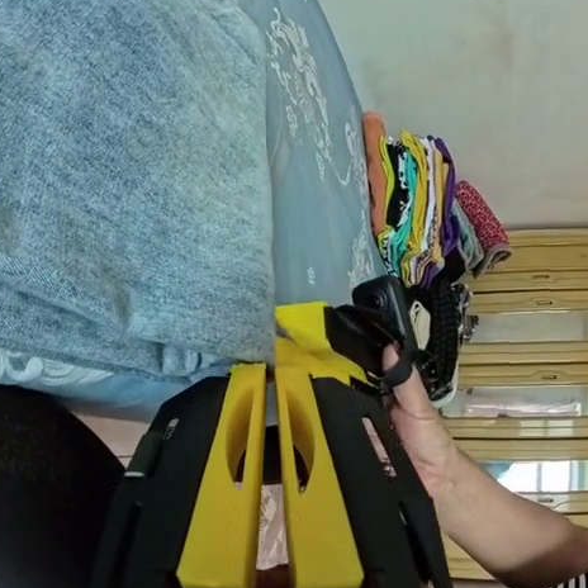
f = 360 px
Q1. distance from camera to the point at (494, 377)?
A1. Approximately 1.6 metres

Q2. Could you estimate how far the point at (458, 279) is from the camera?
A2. Approximately 1.4 metres

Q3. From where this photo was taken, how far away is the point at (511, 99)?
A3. Approximately 1.1 metres

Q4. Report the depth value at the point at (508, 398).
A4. Approximately 1.6 metres

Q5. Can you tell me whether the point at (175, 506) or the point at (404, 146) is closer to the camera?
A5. The point at (175, 506)

